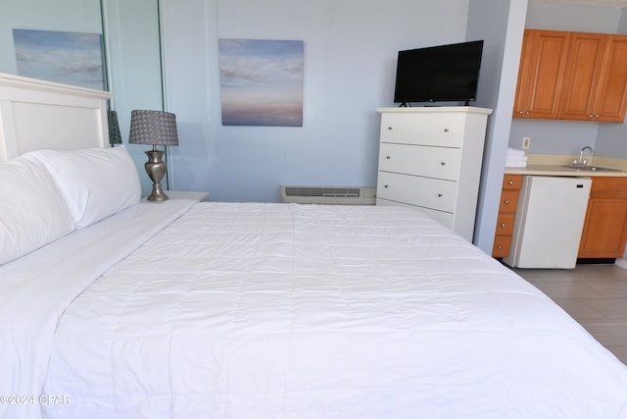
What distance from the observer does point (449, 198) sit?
314cm

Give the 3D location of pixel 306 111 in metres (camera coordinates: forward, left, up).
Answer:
(3.76, 0.07, 0.98)

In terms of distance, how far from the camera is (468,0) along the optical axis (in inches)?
141

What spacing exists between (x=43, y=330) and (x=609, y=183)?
411 centimetres

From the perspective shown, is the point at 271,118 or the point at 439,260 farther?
the point at 271,118

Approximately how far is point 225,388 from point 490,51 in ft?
10.8

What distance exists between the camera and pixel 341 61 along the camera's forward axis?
145 inches

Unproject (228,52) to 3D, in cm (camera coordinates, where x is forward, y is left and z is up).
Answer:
(357, 80, 149)

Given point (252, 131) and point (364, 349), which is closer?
point (364, 349)

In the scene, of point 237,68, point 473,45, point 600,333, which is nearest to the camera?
point 600,333

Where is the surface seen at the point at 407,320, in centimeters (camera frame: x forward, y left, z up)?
(110, -27, -32)

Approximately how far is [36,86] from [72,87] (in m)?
0.29

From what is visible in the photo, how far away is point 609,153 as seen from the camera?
3688 mm

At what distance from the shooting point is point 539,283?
3119 millimetres

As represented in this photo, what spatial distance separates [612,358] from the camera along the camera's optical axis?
3.72 ft

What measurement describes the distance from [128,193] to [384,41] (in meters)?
2.77

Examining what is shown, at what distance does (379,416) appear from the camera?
1.05m

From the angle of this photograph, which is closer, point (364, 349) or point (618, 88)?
point (364, 349)

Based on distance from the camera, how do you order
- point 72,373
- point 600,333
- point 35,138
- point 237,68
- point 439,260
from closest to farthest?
point 72,373 < point 439,260 < point 35,138 < point 600,333 < point 237,68

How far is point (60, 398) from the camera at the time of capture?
1023mm

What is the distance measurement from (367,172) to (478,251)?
7.63ft

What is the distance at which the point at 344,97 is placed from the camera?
12.3 ft

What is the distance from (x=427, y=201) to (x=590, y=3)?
2.43 meters
